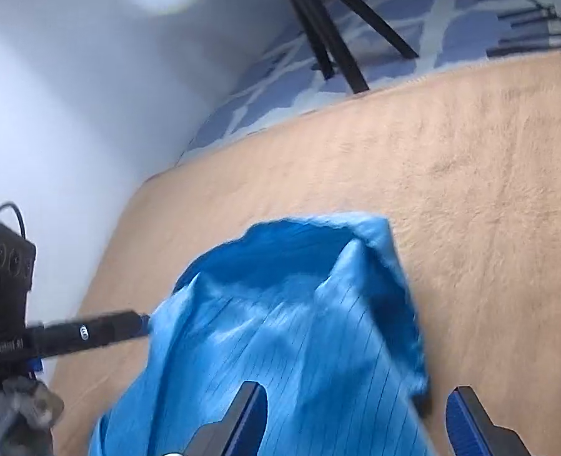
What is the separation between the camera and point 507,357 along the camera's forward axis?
0.419ft

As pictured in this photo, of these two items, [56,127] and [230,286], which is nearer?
[230,286]

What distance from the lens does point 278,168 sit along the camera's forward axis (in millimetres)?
325

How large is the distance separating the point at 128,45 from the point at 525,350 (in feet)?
2.37

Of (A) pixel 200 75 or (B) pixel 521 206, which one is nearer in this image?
(B) pixel 521 206

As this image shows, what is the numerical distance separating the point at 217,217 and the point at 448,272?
22.5cm

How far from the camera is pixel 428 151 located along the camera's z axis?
8.68 inches

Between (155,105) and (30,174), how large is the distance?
25.1 cm

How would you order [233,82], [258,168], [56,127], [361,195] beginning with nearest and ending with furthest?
[361,195] < [258,168] < [56,127] < [233,82]

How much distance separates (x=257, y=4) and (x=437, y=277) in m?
0.85

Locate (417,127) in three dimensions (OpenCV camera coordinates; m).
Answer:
(0.088, -0.069, 0.239)

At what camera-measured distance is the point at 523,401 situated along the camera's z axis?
112 millimetres

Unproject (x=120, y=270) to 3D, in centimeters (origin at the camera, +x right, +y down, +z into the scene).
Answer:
(-20.8, 4.8, 46.8)

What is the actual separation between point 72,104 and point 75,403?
1.461 ft

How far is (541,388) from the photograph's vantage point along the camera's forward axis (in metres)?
0.11

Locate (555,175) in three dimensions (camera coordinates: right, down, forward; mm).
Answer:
(134, -31, 157)

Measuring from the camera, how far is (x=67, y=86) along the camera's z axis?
1.764 ft

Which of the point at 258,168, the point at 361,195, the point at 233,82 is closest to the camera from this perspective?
the point at 361,195

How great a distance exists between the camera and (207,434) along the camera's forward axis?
8.5 centimetres

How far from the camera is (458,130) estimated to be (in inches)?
8.43

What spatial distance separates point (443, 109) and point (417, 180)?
62 mm

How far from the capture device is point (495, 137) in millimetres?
193

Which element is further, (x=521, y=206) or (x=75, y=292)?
(x=75, y=292)
